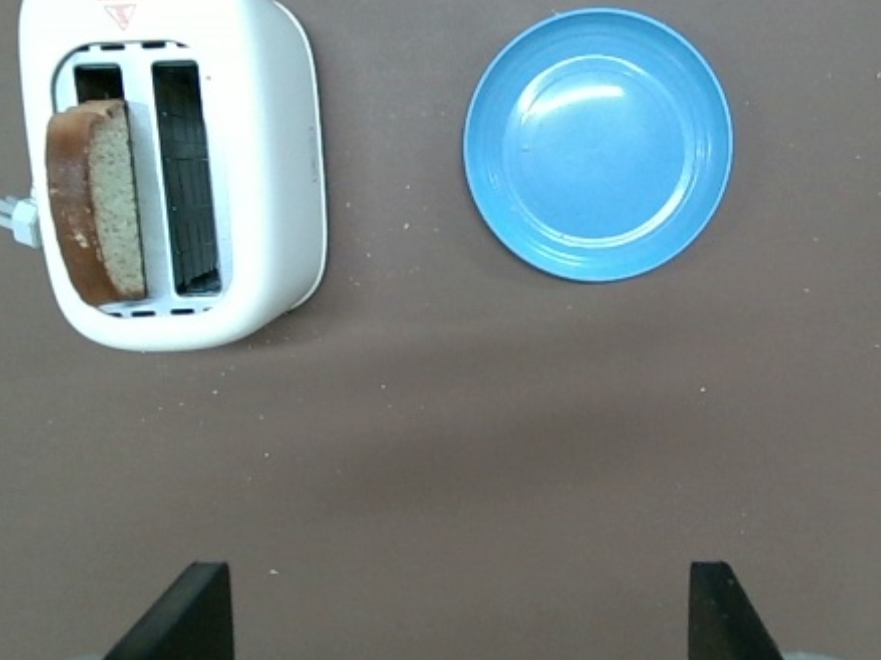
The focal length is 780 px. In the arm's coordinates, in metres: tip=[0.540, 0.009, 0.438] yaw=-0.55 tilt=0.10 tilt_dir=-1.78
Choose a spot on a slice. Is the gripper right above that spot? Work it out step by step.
Slice: at (89, 137)
Spot straight below the gripper: (480, 263)
Error right in the picture ≈ -0.186 m
Error up in the picture ≈ 0.099 m
Picture right, in the arm's axes = (cos(yaw), sin(yaw)) = (cos(-0.55), sin(-0.55)) = (0.853, -0.523)
Picture up, in the arm's axes = (-sin(yaw), cos(yaw)) = (0.523, 0.853)
Move = error right × picture right + error up × picture up = -0.186 × (0.853, -0.523) + 0.099 × (0.523, 0.853) = (-0.107, 0.182) m
New position = tip + move = (0.540, 0.009) + (-0.107, 0.182) = (0.433, 0.191) m
Length of the move = √((-0.107)² + 0.182²) = 0.211 m
Lined up (within 0.02 m)? 0.211 ≥ 0.02, so no
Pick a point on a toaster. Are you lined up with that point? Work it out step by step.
Toaster: at (159, 31)
Spot straight below the gripper: (480, 263)
Error right in the picture ≈ -0.166 m
Error up in the picture ≈ 0.155 m
Picture right, in the arm's axes = (cos(yaw), sin(yaw)) = (cos(-0.55), sin(-0.55)) = (0.853, -0.523)
Picture up, in the arm's axes = (-sin(yaw), cos(yaw)) = (0.523, 0.853)
Move = error right × picture right + error up × picture up = -0.166 × (0.853, -0.523) + 0.155 × (0.523, 0.853) = (-0.061, 0.219) m
New position = tip + move = (0.540, 0.009) + (-0.061, 0.219) = (0.479, 0.228) m
Length of the move = √((-0.061)² + 0.219²) = 0.227 m
Lined up (within 0.02 m)? 0.227 ≥ 0.02, so no
